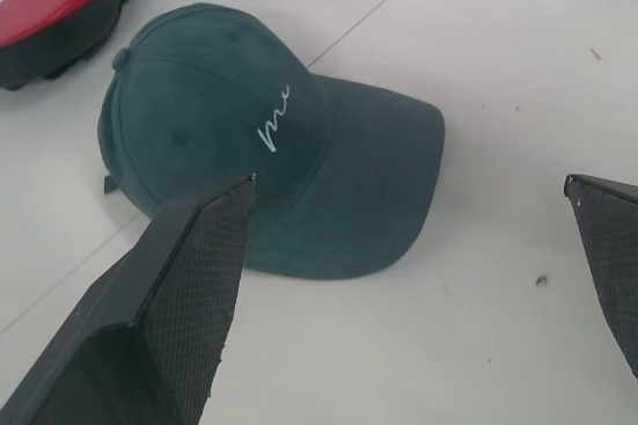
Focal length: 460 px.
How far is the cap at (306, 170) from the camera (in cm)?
30.1
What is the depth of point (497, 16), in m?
0.393
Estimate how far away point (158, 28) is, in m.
0.292
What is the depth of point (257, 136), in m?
0.278
